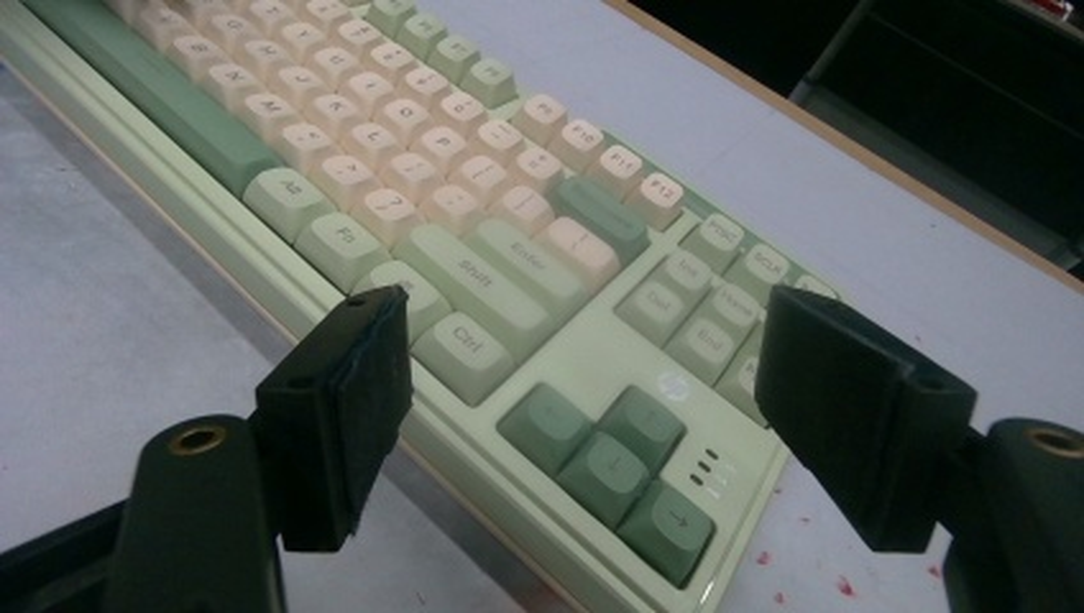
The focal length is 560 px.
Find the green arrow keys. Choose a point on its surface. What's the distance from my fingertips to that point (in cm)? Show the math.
Where the fingertips would meet: at (584, 338), depth ~ 11.2 cm
Green arrow keys: at (614, 461), depth ~ 13.5 cm
Ahead = object depth - fingertip depth = 13.5 - 11.2 = 2.3 cm
Right of the fingertips ~ 0.9 cm
Down from the fingertips ~ 3.1 cm
Total distance = sqrt(ahead**2 + right**2 + down**2) = sqrt(2.3**2 + 0.9**2 + 3.1**2) = 4.0 cm
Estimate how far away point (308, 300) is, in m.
0.15
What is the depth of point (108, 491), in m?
0.12
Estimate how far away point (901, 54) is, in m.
1.33
